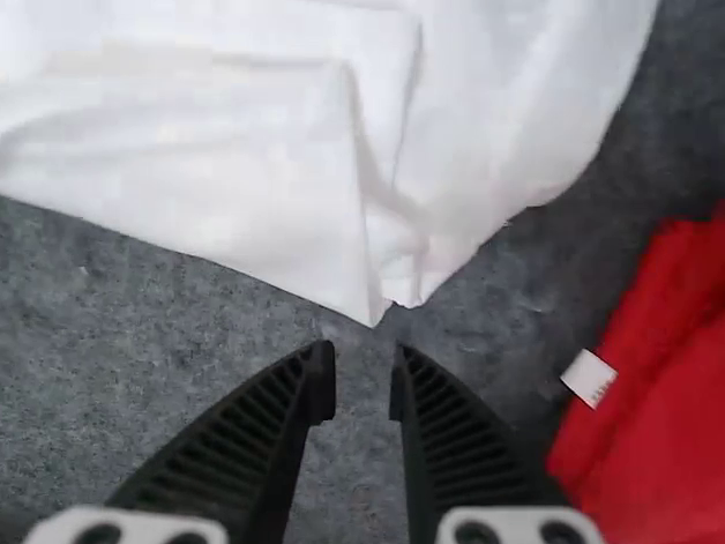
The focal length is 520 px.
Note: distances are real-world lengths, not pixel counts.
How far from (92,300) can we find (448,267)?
0.420 feet

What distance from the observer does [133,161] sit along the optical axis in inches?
6.29

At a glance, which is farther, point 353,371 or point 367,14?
point 353,371

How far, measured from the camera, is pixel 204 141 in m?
0.157

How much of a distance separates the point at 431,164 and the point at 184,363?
121 millimetres

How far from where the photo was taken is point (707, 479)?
138 millimetres

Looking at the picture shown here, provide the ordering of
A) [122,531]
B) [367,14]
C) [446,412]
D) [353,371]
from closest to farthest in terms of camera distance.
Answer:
[122,531] → [446,412] → [367,14] → [353,371]

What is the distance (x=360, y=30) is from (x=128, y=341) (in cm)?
13.8

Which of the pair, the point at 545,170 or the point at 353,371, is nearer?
the point at 545,170

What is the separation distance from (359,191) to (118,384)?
0.420 ft

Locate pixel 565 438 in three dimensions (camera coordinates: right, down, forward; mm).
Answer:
(71, 59, 183)

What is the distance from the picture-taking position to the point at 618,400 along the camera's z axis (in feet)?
0.541

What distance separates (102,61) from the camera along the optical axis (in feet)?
0.497

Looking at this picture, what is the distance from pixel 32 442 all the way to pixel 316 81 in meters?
0.191

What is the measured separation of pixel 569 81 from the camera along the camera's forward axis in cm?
14.0

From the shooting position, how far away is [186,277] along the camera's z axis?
0.186 metres

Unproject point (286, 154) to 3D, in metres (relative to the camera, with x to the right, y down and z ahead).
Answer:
(-0.023, -0.035, 0.157)

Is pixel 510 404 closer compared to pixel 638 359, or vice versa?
pixel 638 359

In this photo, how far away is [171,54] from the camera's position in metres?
0.151

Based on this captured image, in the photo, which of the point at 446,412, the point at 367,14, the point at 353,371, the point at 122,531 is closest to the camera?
the point at 122,531

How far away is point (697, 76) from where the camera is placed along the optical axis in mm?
152

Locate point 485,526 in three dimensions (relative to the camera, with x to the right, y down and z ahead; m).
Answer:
(0.017, 0.036, 0.074)

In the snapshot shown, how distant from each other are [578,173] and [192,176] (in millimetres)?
117
